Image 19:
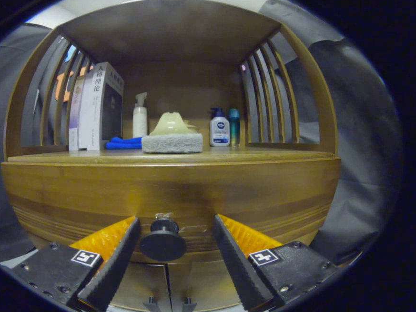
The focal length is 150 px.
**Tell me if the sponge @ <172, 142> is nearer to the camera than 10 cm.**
no

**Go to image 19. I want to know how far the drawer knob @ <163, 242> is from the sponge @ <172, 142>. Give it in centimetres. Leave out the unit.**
11.5

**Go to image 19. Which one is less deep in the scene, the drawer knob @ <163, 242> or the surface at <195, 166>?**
drawer knob @ <163, 242>

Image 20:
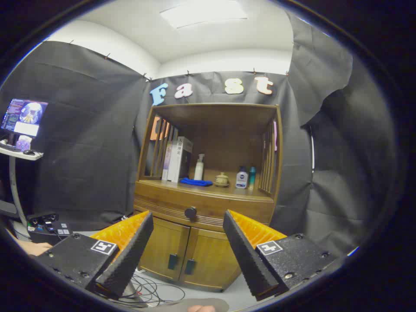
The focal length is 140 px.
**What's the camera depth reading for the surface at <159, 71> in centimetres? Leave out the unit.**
185.6

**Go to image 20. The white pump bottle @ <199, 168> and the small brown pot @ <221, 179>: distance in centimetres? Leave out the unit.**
14.9

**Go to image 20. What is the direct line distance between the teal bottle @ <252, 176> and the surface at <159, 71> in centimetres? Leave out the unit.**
233.8

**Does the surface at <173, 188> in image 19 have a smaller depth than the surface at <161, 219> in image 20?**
yes

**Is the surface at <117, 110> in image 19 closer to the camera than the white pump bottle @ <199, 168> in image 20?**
yes

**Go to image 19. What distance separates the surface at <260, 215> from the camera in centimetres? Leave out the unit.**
15.9

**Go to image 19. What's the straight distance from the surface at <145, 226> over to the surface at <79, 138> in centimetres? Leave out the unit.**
30.8

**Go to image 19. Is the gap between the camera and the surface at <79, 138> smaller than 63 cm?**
yes

